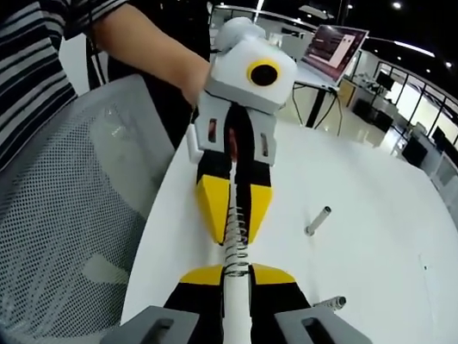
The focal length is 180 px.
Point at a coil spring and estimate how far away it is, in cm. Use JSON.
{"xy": [236, 239], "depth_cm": 12.7}
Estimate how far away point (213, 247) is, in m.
0.223
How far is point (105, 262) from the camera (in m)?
0.179
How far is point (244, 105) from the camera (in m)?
0.157
